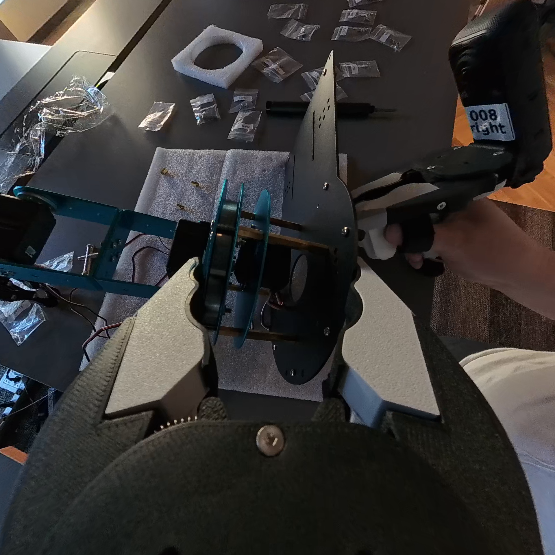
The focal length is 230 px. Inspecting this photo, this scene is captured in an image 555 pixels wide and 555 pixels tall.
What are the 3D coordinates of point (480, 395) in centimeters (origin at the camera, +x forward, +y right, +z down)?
(6.2, 5.4, 3.1)

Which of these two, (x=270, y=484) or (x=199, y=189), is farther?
(x=199, y=189)

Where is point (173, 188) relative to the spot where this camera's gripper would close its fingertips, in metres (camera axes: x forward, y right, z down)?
(0.173, -0.145, -0.110)

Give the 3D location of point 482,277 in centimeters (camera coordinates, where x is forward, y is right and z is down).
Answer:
(20.9, 18.4, 0.0)

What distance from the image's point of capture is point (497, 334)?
3.924 ft

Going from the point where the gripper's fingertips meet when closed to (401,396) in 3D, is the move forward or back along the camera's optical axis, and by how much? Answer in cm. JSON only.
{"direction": "back", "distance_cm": 9.1}

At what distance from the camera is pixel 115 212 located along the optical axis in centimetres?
16.2

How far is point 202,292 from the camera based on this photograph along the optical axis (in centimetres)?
11.6

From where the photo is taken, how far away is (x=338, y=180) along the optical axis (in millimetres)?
145

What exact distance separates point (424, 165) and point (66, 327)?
41.4 cm

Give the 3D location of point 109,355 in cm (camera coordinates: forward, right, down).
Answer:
(7.3, -5.3, 2.5)

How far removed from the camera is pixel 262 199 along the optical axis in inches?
6.10

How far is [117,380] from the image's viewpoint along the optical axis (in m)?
0.066

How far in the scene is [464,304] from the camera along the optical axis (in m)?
1.257

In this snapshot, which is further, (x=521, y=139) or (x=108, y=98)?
(x=108, y=98)

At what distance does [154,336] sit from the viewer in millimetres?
80

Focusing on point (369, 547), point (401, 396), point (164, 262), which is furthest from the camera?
point (164, 262)

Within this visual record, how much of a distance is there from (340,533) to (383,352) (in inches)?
1.81

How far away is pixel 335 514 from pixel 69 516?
4.7cm

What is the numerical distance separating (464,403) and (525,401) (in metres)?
0.296

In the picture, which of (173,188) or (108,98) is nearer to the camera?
(173,188)

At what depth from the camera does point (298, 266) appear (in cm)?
17.9

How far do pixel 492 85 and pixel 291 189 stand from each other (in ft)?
0.546

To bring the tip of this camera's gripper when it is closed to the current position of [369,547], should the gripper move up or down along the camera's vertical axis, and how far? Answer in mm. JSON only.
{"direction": "down", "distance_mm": 58}

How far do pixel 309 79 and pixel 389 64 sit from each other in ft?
0.437

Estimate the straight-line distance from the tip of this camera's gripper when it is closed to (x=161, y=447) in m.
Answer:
0.118

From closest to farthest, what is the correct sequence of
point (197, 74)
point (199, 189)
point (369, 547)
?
point (369, 547)
point (199, 189)
point (197, 74)
